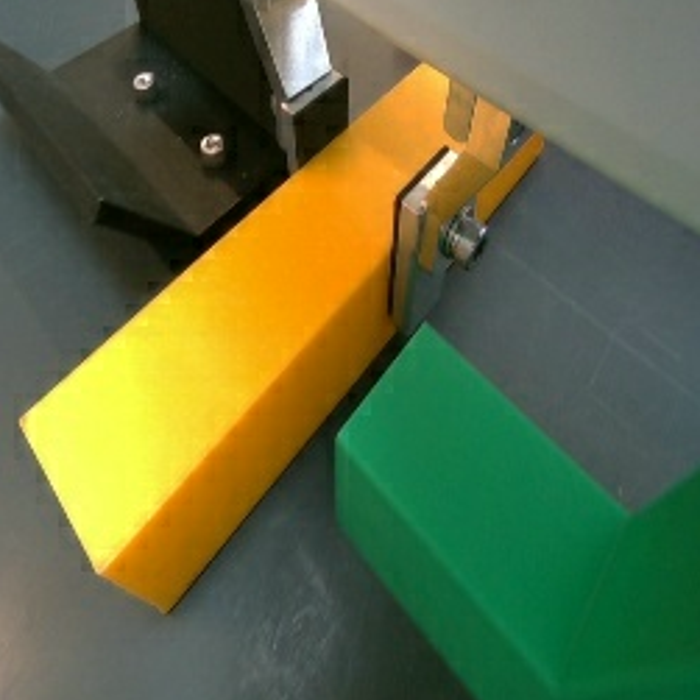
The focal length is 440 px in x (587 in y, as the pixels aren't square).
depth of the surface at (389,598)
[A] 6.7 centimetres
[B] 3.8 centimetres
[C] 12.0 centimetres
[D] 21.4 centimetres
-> C
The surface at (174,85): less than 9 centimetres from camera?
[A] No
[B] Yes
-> A
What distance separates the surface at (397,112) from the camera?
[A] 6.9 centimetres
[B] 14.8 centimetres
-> B
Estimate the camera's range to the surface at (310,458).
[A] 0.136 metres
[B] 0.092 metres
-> A
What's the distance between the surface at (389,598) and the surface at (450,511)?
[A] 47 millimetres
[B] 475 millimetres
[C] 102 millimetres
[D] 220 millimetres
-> A
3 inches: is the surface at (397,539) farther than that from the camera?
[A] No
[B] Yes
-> B
